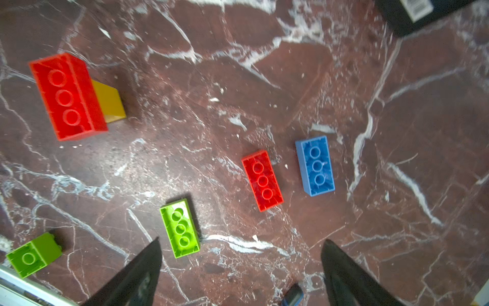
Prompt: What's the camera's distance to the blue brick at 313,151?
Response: around 21.7 centimetres

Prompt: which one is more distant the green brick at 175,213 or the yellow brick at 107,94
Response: the green brick

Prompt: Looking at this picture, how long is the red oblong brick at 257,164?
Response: around 6.6 centimetres

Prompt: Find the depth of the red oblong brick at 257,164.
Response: around 21.2 centimetres

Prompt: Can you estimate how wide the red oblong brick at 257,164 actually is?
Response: around 3.2 centimetres

